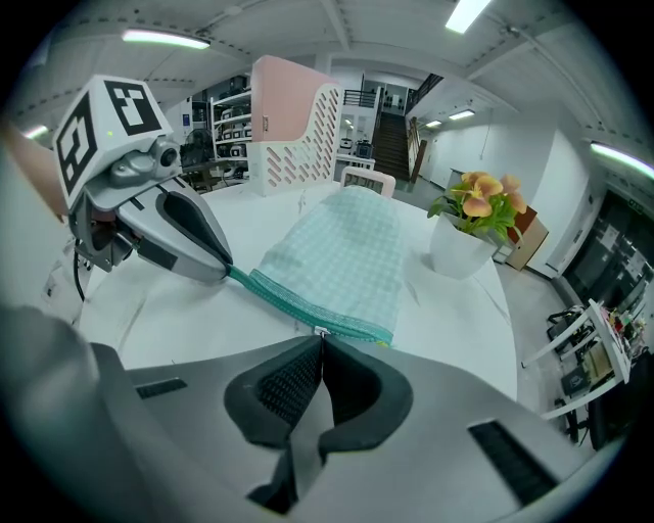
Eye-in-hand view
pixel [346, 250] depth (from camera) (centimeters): 15.8
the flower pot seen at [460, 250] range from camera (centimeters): 14.6
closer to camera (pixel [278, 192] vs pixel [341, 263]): pixel [341, 263]
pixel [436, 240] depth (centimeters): 17.9
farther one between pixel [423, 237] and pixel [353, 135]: pixel [353, 135]
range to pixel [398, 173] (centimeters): 377.9
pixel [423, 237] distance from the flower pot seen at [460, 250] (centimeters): 11.8
